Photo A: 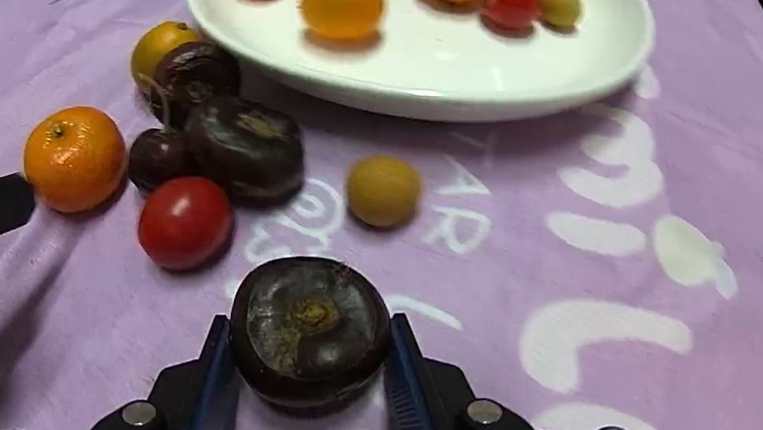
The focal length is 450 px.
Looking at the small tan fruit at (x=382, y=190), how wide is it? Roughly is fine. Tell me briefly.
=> About 26 millimeters across.
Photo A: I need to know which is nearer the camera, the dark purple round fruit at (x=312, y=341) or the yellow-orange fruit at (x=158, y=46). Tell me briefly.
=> The closer one is the dark purple round fruit.
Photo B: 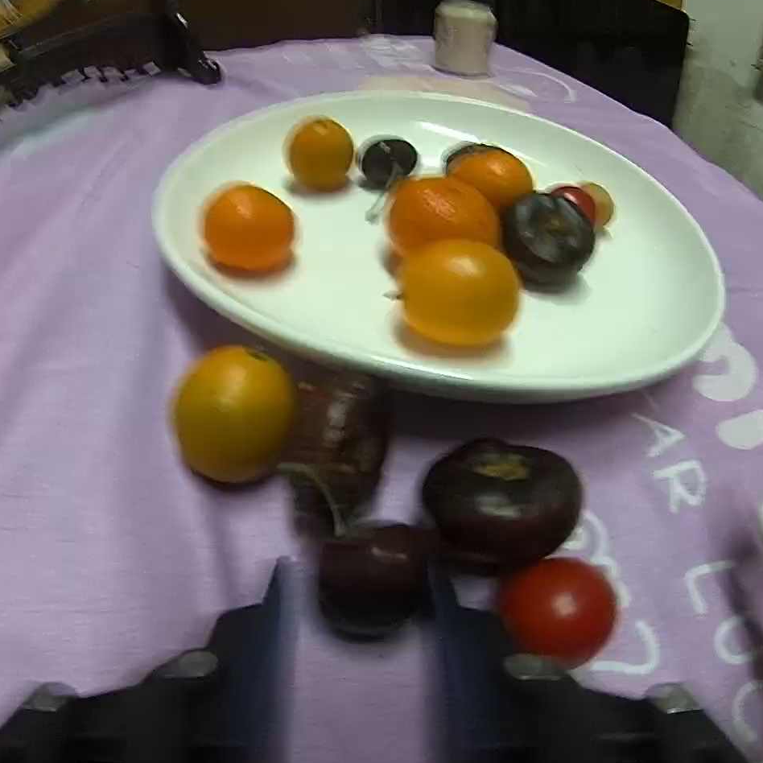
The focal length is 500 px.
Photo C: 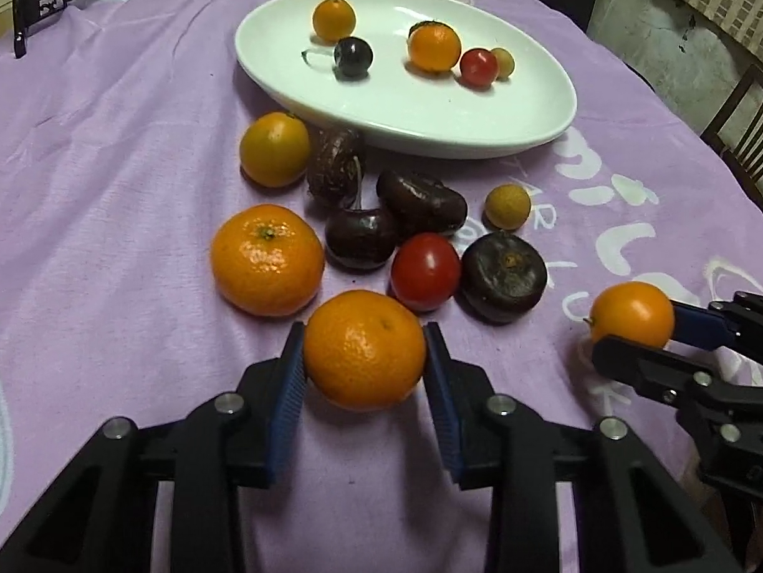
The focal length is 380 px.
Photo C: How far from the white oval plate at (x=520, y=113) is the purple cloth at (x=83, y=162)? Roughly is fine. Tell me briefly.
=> I'd say 300 millimeters.
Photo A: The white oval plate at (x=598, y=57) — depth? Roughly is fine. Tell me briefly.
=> I'd estimate 180 millimeters.
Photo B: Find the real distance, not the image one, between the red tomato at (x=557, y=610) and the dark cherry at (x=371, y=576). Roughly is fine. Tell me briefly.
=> Around 44 millimeters, point to point.
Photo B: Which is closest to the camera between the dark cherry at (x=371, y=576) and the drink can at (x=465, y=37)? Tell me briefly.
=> It's the dark cherry.
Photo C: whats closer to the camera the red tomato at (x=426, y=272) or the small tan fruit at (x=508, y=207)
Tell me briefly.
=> Going with the red tomato.
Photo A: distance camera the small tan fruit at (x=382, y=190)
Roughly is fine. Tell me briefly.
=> Roughly 144 millimeters from the viewpoint.
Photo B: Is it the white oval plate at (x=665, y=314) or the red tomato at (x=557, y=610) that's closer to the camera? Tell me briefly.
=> The red tomato, I think.
